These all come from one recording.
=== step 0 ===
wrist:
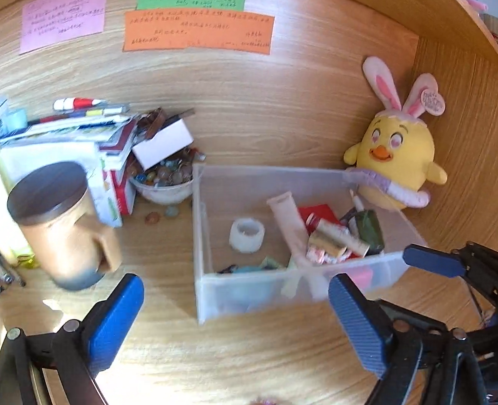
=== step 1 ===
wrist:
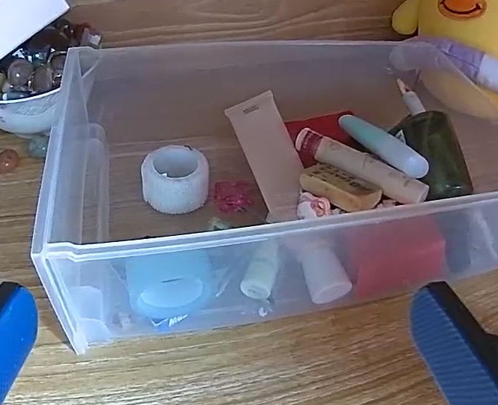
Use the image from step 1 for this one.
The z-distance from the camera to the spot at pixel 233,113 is 29.8 centimetres.
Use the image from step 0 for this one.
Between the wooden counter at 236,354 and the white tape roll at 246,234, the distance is 14.1 centimetres.
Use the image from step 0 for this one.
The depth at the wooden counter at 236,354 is 18.2 centimetres.
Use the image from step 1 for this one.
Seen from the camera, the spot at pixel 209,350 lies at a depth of 21.6 centimetres.
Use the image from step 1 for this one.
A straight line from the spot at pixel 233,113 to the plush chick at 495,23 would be 21.6 centimetres long.
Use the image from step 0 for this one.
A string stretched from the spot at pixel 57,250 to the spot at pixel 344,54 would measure 47.6 centimetres.
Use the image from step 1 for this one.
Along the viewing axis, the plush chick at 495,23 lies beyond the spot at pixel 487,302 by 5.7 centimetres.
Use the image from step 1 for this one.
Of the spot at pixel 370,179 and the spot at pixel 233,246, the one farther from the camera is the spot at pixel 370,179.
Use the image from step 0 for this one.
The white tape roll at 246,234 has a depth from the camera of 28.2 centimetres.
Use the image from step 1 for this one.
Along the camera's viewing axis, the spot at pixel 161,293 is 18.4 centimetres out.
